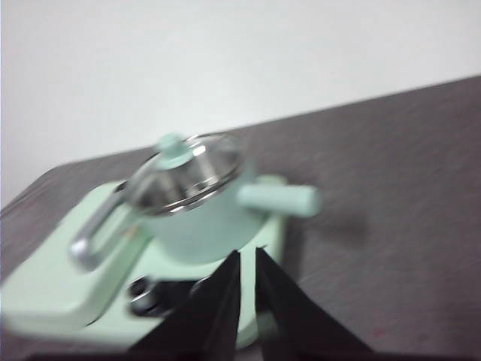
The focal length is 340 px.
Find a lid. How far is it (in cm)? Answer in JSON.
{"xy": [189, 168], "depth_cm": 39.6}
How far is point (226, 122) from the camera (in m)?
0.838
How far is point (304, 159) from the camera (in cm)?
60.8
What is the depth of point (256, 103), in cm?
79.3
